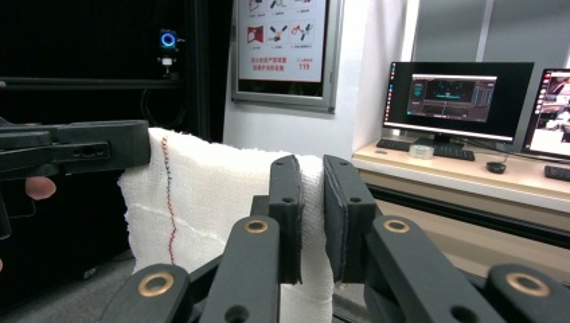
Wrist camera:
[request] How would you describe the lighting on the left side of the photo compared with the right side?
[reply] The left side is considerably darker than the brightly lit right side.
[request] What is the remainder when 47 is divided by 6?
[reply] The remainder is 5.
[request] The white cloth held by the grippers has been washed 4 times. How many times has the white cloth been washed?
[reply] 4 times
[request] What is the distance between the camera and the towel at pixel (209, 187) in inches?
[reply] 6.3 inches
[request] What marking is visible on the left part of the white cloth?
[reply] A thin line of dark and red stitching runs down the cloth.
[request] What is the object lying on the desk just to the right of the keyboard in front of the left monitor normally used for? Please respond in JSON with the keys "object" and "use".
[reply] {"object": "computer mouse", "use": "moving the pointer and selecting items on a computer screen"}
